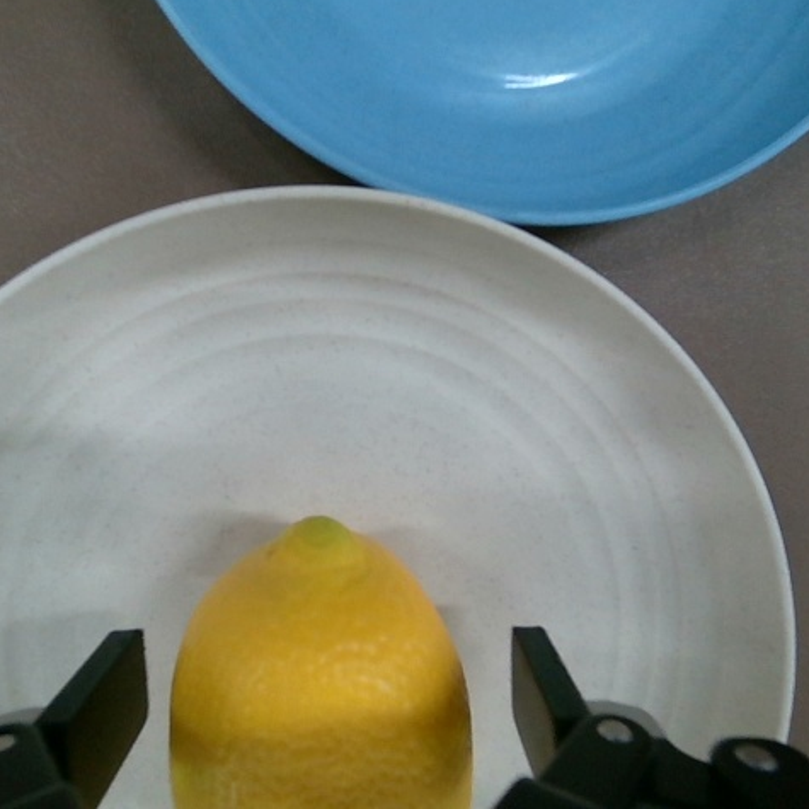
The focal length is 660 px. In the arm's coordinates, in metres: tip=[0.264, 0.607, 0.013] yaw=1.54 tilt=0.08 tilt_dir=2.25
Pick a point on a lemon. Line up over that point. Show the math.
Lemon: pixel (321, 680)
Where the gripper would land: (328, 642)
Offset right in the picture ≈ -0.001 m
Offset up in the picture ≈ 0.013 m (measured parallel to the ground, though from here the point appears below the landing spot)
Picture right, in the arm's axes = (cos(yaw), sin(yaw)) = (cos(1.54), sin(1.54)) = (0.031, 1.000)
Picture up, in the arm's axes = (-sin(yaw), cos(yaw)) = (-1.000, 0.031)
Move = offset right · picture right + offset up · picture up = -0.001 · (0.031, 1.000) + 0.013 · (-1.000, 0.031) = (-0.013, -0.001) m
Target = tip + move = (0.264, 0.607) + (-0.013, -0.001) = (0.251, 0.606) m
Length of the move = √((-0.013)² + (-0.001)²) = 0.013 m
Lined up already (within 0.02 m)? 0.013 < 0.02, so yes
